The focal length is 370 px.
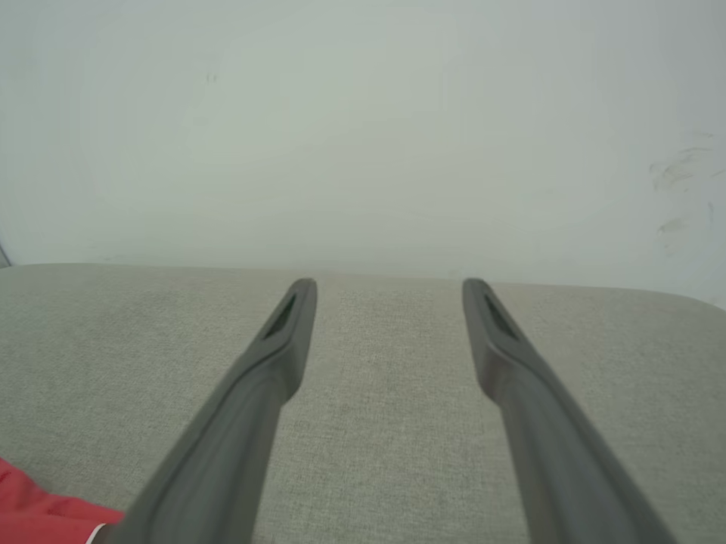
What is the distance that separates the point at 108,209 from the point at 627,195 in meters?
0.960

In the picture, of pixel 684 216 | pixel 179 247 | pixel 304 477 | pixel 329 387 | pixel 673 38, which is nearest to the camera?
pixel 304 477

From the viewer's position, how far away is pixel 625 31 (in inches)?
18.01

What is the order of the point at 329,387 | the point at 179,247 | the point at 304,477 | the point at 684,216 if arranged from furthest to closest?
the point at 179,247, the point at 684,216, the point at 329,387, the point at 304,477

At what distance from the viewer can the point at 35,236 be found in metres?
0.855

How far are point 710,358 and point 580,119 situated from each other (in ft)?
1.195

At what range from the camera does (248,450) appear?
6.6 cm

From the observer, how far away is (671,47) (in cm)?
45.3

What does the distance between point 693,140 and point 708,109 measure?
44 millimetres

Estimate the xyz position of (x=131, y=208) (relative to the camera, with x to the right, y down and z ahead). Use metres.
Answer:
(-0.463, -0.128, 0.753)

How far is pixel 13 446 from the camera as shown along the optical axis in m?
0.278

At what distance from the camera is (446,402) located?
29.0cm

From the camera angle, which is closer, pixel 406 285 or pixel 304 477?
pixel 304 477

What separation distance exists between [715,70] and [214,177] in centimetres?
79.1

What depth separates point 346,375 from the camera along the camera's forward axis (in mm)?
323

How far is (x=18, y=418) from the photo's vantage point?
303mm

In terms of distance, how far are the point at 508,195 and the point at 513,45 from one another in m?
0.215

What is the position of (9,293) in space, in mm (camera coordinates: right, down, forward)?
(-487, 30, 514)

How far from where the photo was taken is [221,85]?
60.3 cm

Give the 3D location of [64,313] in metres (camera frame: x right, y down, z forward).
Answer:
(-0.354, 0.050, 0.447)

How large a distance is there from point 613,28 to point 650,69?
0.254ft

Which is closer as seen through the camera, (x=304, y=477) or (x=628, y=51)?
(x=304, y=477)

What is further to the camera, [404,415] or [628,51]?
[628,51]
